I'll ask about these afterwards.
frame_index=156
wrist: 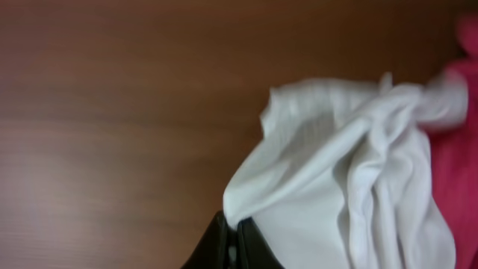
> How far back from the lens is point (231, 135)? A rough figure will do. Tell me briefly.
I'd say 25 cm.
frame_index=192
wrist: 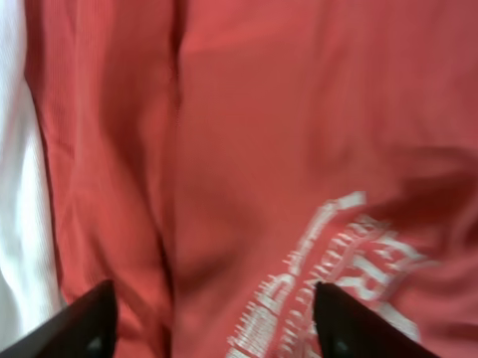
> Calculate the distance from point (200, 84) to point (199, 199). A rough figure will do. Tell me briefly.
Estimated: 5 cm.
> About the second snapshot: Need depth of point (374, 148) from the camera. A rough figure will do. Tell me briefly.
Close to 16 cm.
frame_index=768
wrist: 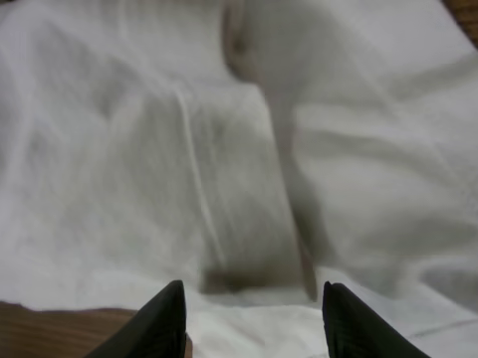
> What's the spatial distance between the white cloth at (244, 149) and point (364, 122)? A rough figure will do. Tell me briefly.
I'd say 4 cm.
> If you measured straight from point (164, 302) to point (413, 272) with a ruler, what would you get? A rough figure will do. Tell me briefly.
Approximately 8 cm.
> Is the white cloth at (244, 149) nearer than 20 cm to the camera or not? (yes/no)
yes
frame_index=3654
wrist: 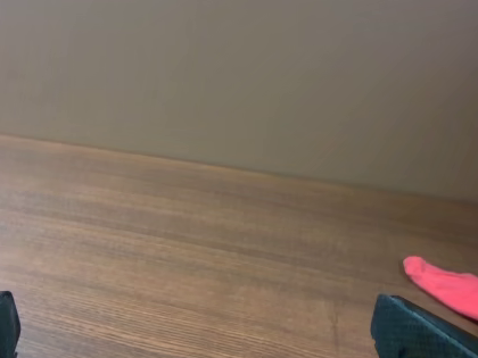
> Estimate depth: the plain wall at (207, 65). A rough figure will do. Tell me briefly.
Maybe 56 cm.
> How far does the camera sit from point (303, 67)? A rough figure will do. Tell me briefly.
Roughly 55 cm.
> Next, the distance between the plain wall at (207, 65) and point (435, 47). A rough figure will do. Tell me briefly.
About 32 cm, straight-line.
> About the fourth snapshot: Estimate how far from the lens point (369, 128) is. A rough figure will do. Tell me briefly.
Roughly 58 cm from the viewpoint.
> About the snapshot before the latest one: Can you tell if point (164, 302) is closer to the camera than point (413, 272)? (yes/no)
yes
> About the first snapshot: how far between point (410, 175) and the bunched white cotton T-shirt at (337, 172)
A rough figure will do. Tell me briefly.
The distance is about 6 cm.
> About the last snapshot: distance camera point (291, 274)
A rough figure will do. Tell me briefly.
About 40 cm.
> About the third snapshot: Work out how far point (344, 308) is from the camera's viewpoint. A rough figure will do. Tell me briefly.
It's roughly 7 cm from the lens.
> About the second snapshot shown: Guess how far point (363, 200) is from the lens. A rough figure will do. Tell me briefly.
About 16 cm.
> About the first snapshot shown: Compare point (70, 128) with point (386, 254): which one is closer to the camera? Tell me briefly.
I'd say point (386, 254).
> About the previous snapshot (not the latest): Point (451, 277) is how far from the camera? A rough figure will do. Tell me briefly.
Estimated at 9 cm.
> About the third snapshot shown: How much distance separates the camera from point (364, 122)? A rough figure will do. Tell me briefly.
Estimated at 9 cm.
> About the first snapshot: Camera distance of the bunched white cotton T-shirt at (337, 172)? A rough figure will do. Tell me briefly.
Depth: 23 cm.
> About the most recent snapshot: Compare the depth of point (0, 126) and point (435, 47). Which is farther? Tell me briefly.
Point (0, 126) is further away.
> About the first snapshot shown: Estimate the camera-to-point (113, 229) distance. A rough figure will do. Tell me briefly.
That's 21 cm.
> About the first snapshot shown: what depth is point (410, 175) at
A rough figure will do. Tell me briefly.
About 22 cm from the camera.
